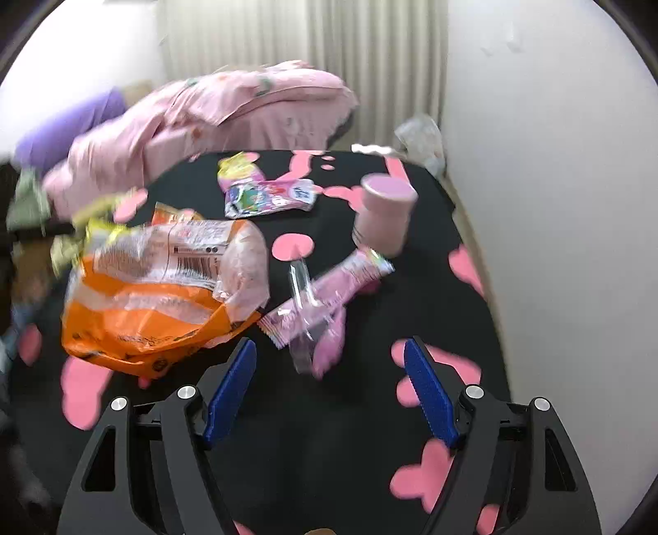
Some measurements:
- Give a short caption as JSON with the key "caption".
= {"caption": "A gripper over a black and pink table with packets and a cup"}
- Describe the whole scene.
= A black table with pink shapes on it holds an orange and white bag, a pink cup and several colourful packets. Two dark gripper jaws with blue pads reach in from the bottom. Behind the table is a bed with pink bedding and a purple pillow, next to a plain wall.
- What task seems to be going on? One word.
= Tidying
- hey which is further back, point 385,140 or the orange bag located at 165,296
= point 385,140
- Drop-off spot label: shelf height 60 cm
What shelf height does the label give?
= 60 cm
